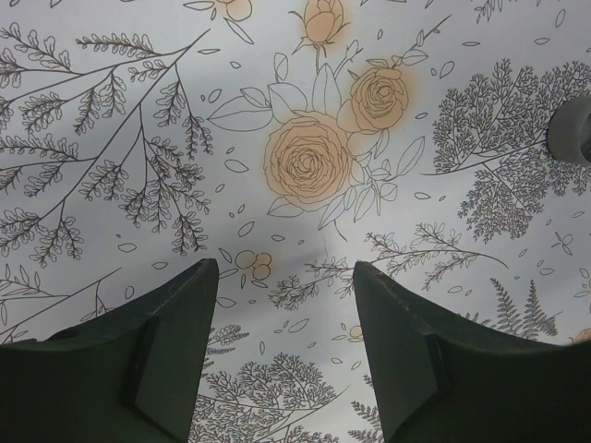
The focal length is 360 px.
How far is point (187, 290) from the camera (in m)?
0.109
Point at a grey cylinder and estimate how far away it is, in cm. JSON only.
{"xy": [569, 129], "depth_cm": 16.8}
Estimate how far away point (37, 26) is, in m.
0.122
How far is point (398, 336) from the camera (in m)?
0.091
